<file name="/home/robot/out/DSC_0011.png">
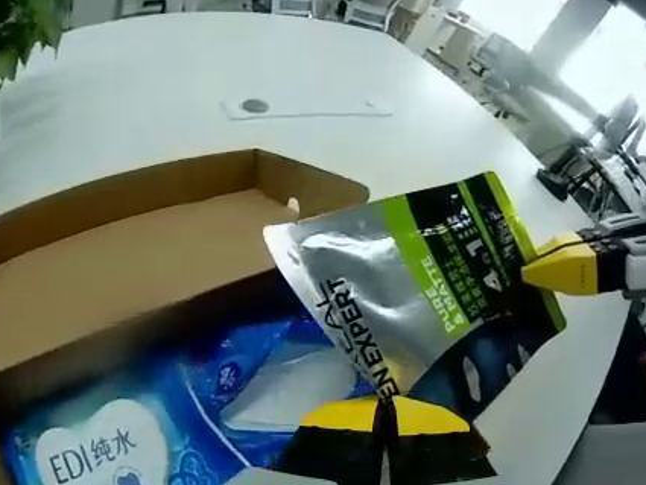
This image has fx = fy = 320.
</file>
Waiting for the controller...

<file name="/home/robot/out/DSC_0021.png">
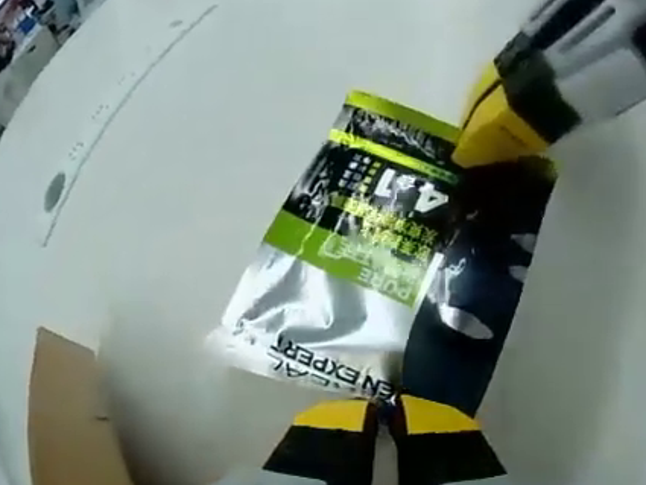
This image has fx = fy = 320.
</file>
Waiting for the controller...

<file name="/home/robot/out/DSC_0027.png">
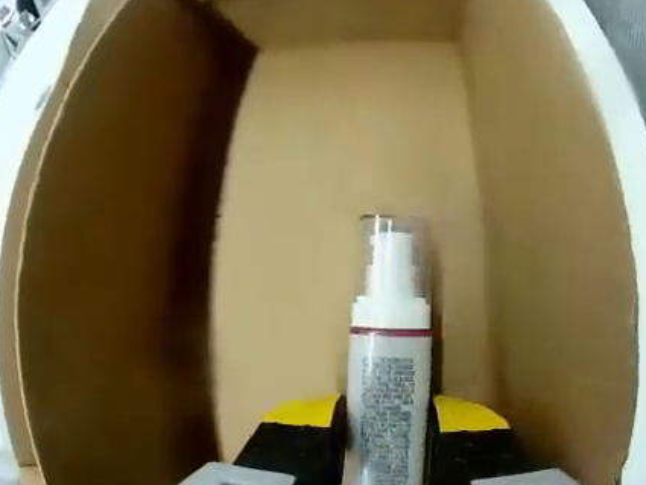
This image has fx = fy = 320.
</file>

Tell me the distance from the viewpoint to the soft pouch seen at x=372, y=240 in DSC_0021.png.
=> 14.1 cm
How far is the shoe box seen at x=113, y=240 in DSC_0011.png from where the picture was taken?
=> 21.7 cm
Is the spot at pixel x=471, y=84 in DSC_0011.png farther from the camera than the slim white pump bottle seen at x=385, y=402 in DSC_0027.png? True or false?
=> true
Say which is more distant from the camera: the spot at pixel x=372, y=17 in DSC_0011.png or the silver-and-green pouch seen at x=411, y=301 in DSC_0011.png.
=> the spot at pixel x=372, y=17 in DSC_0011.png
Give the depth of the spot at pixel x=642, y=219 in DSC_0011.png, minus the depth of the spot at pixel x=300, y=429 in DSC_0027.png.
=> 5.4 cm
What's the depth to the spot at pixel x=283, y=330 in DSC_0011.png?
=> 18.6 cm
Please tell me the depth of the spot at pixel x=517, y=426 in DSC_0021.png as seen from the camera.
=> 10.3 cm
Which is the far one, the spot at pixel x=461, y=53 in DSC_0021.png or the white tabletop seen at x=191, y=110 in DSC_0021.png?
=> the white tabletop seen at x=191, y=110 in DSC_0021.png
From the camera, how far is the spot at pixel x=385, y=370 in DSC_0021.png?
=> 12.2 cm
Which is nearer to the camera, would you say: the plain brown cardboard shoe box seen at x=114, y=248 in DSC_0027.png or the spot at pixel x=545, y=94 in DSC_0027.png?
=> the spot at pixel x=545, y=94 in DSC_0027.png
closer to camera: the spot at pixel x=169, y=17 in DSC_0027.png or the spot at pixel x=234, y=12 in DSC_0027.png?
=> the spot at pixel x=169, y=17 in DSC_0027.png
